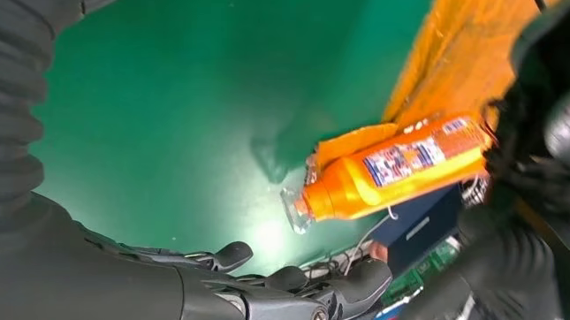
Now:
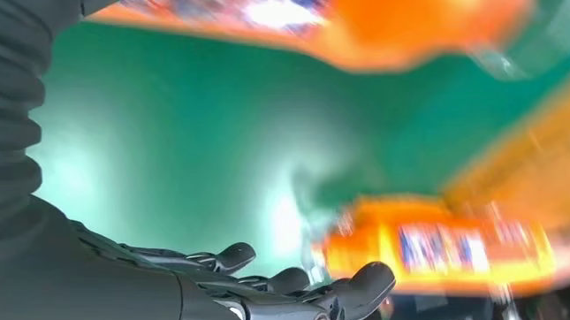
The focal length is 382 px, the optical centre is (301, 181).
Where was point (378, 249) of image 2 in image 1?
[353, 184]
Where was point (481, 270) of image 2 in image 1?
[445, 170]
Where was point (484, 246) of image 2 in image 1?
[440, 150]
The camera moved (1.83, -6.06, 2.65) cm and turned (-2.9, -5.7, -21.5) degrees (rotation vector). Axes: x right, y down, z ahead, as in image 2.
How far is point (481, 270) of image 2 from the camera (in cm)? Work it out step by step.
In image 1: (445, 170)
Lens distortion: small
Corrected for the turn = (445, 170) rotated by (2.9, 5.7, 21.5) degrees = (487, 213)
Parallax in y = 213 - 270 = -57 px
Pixels from centre = 213 - 181 = 32 px
Depth = (focal length · move down - pixels from centre · move ahead) / parallax = (382 · (-6.06) - 32 · 2.65) / (-57) = (-2314.92 - 84.8) / (-57) = -2399.72 / (-57) = 42.1 cm
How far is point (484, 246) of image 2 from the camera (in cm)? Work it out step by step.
In image 1: (440, 150)
Lens distortion: small
Corrected for the turn = (440, 150) rotated by (2.9, 5.7, 21.5) degrees = (490, 192)
Parallax in y = 192 - 246 = -54 px
Pixels from centre = 192 - 181 = 11 px
Depth = (focal length · move down - pixels from centre · move ahead) / parallax = (382 · (-6.06) - 11 · 2.65) / (-54) = (-2314.92 - 29.15) / (-54) = -2344.07 / (-54) = 43.4 cm
